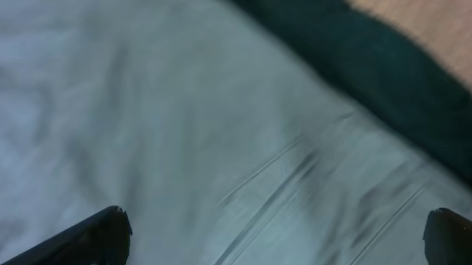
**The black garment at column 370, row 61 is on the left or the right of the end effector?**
right

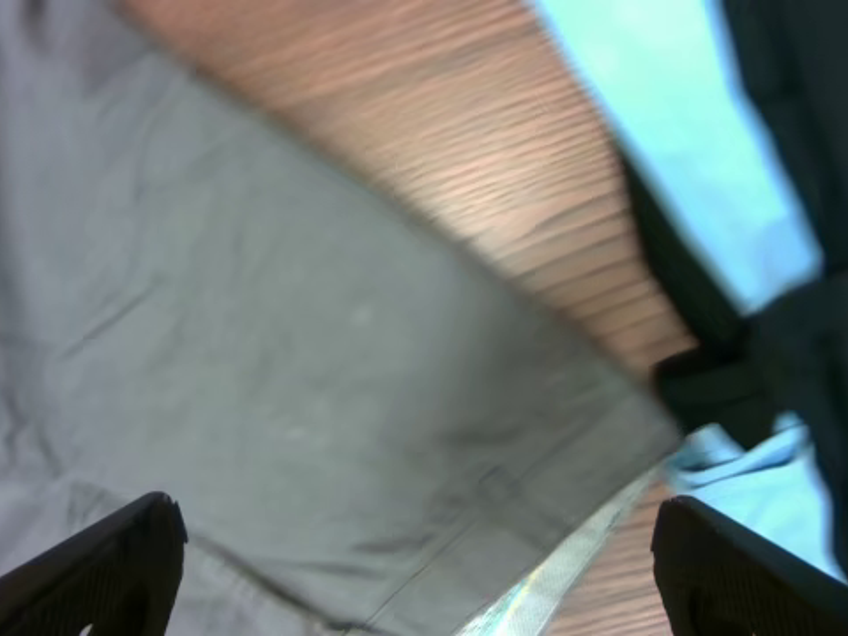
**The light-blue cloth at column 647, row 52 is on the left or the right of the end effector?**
right

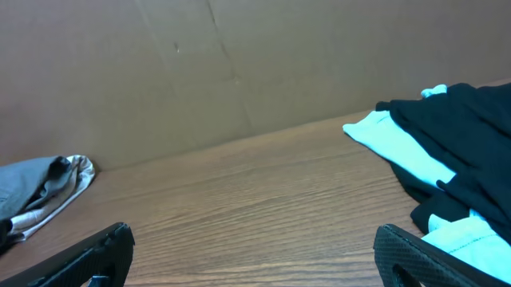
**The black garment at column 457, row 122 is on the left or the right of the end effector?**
right

